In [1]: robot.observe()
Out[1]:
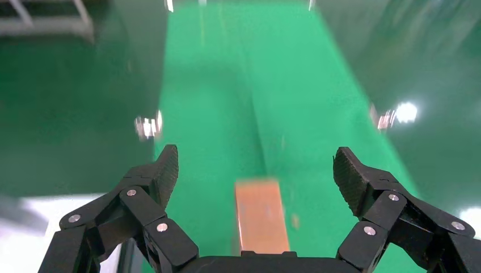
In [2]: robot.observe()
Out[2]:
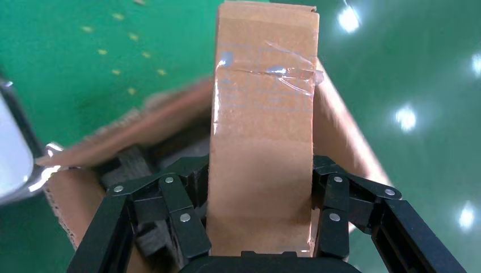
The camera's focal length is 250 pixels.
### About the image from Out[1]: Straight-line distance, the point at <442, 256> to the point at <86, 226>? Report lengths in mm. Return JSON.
{"estimate_mm": 120}

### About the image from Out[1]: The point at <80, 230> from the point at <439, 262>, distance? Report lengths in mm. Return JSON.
{"estimate_mm": 121}

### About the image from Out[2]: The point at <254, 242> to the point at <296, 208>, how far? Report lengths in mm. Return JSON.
{"estimate_mm": 26}

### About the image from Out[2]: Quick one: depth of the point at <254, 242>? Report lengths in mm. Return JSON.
{"estimate_mm": 118}

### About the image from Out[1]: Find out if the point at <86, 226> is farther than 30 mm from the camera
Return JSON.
{"estimate": true}

